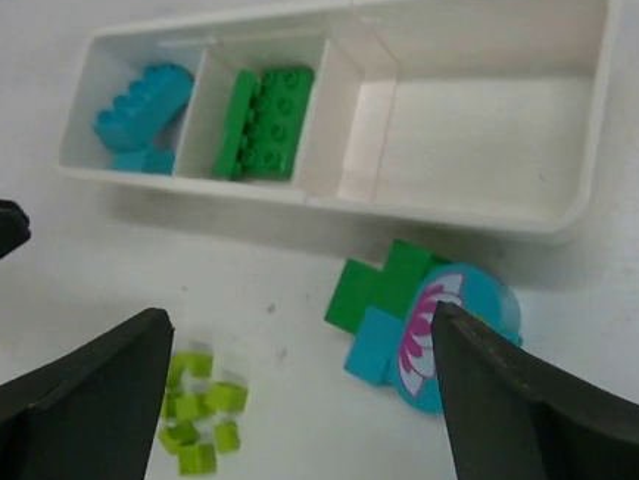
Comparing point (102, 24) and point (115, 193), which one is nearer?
point (115, 193)

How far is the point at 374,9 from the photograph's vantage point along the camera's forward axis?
0.26 metres

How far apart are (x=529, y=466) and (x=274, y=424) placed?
243 millimetres

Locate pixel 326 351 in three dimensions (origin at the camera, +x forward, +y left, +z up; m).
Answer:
(0.302, -0.004, -0.058)

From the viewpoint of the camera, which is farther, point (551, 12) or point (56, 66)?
point (56, 66)

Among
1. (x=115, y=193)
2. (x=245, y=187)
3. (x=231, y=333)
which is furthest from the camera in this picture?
(x=115, y=193)

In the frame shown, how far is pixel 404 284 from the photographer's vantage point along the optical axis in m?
0.25

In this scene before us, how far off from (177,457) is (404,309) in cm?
17.7

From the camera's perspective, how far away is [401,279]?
0.26 m

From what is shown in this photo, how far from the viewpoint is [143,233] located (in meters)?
0.40

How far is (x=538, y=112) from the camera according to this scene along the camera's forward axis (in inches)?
10.49

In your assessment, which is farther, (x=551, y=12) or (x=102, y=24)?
(x=102, y=24)

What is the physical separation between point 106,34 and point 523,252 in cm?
27.7

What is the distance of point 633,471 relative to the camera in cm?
5.5

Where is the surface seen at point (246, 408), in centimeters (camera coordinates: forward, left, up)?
(32.2, 4.0, -9.3)

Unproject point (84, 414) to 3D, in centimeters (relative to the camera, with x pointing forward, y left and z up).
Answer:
(9.8, 4.0, -2.9)

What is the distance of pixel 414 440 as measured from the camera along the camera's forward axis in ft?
0.88

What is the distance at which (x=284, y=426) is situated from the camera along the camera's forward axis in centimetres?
30.7

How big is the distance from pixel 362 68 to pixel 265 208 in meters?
0.10

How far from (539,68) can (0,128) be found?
1.551 feet

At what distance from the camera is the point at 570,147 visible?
25.5 centimetres

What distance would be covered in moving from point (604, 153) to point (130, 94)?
0.28 m

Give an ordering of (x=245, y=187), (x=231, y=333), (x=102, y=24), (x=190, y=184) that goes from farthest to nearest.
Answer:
(x=102, y=24) → (x=231, y=333) → (x=190, y=184) → (x=245, y=187)
